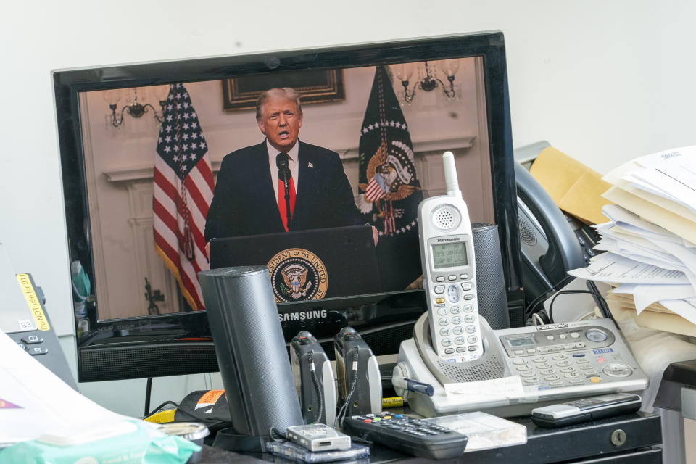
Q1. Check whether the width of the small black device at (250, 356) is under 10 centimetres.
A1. yes

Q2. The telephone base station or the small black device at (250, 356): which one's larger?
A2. the telephone base station

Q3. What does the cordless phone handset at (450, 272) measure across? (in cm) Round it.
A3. 5 centimetres

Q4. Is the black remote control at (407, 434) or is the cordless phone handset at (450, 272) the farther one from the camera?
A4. the cordless phone handset

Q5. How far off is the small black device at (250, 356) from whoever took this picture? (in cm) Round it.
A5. 98 centimetres

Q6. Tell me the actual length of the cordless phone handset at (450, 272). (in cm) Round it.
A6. 22 centimetres

